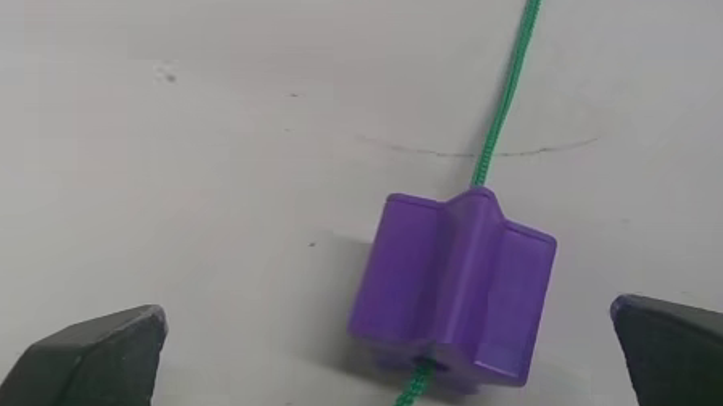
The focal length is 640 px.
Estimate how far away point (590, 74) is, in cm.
14.3
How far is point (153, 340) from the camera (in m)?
0.10
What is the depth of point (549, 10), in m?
0.15
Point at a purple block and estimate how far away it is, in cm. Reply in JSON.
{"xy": [453, 289], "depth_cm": 9.7}
